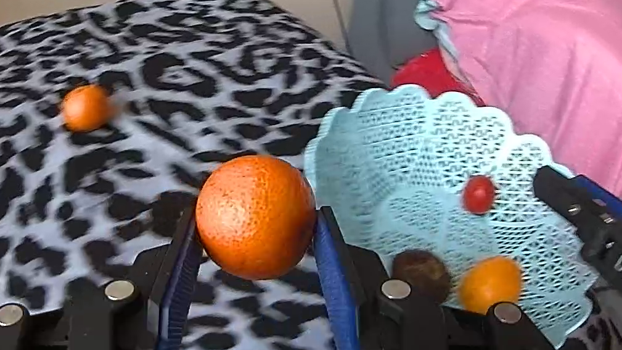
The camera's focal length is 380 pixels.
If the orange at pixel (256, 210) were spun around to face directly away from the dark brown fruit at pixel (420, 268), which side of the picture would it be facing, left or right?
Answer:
left
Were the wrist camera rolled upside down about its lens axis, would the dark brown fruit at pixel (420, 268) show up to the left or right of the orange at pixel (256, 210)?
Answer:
left
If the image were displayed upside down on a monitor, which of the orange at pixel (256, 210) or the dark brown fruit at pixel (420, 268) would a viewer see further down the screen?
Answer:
the orange
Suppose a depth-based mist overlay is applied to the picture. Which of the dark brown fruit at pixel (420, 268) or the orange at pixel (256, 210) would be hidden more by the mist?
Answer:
the dark brown fruit
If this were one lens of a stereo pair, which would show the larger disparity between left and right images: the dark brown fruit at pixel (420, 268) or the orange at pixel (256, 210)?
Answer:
the orange
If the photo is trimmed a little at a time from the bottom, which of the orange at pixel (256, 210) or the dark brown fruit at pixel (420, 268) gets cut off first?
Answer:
the dark brown fruit
